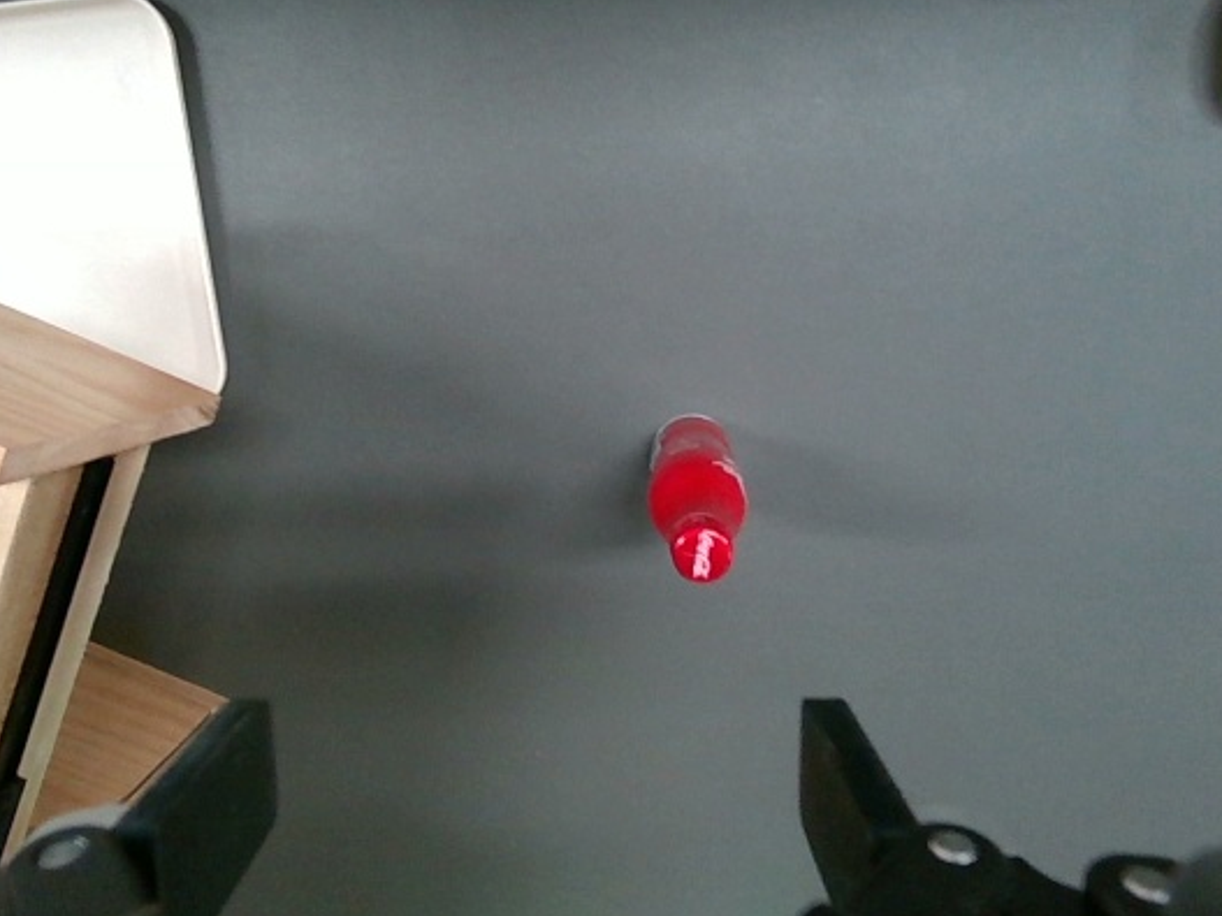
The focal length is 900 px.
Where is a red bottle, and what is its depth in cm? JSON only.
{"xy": [699, 499], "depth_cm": 43.7}
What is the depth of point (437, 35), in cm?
54.9
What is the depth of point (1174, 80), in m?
0.523
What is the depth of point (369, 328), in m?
0.588
